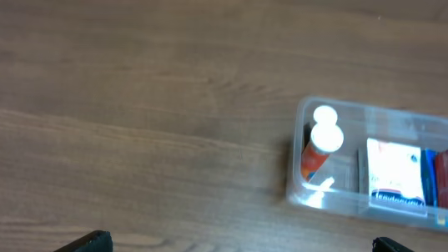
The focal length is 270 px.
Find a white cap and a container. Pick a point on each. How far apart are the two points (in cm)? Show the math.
White cap: at (327, 133), depth ~ 28.6 cm
Container: at (331, 194), depth ~ 31.3 cm
Difference in the image plane ~ 7.0 cm
Depth difference = 31.3 - 28.6 = 2.7 cm
Straight-line distance = sqrt(difference in the image plane**2 + depth difference**2) = sqrt(7.0**2 + 2.7**2) = 7.5 cm
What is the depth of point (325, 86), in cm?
50.1
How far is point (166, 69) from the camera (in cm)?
49.5
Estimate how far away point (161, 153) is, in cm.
41.9
